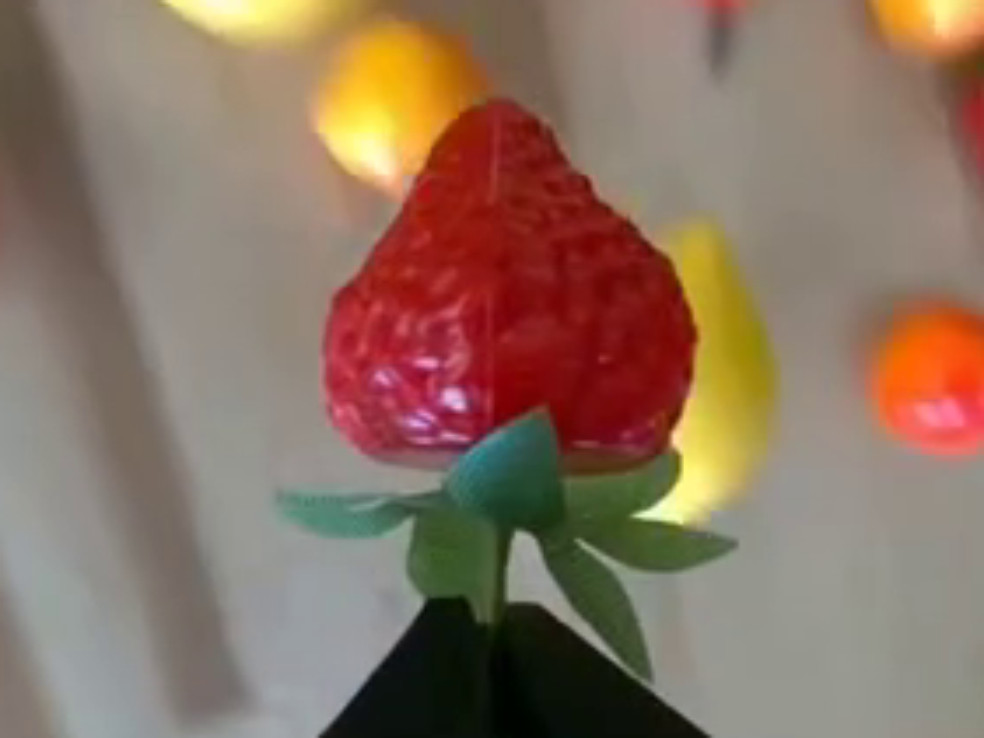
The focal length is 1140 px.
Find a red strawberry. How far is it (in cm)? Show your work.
Position in the image: (509, 313)
Edge pixels: (382, 240), (669, 427)
Apparent size = √((669 − 382)² + (427 − 240)²) = 343 px
Actual size ≈ 3.0 cm
Depth = focal length × actual size / apparent size = 1140 × 3.0 / 343 = 10.0 cm
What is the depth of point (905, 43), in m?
0.242
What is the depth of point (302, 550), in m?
0.251
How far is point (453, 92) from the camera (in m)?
0.212
